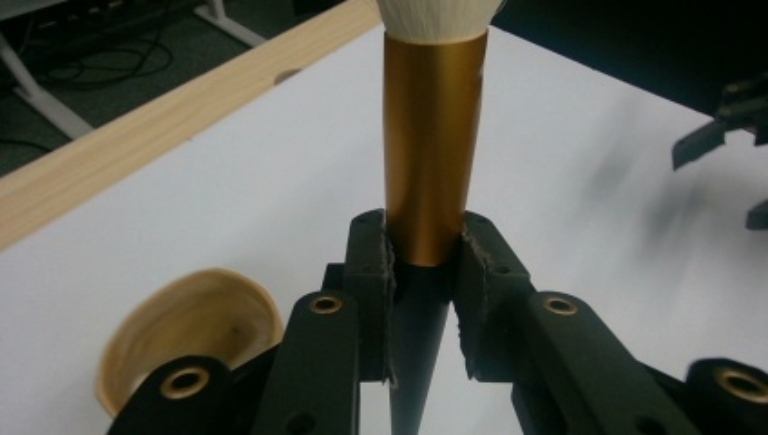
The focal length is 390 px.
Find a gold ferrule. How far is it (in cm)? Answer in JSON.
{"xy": [433, 73], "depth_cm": 6.8}
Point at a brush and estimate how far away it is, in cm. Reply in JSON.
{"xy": [435, 35], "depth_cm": 6.5}
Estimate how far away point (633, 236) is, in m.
0.342
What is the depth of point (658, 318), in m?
0.296
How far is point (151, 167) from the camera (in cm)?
33.2
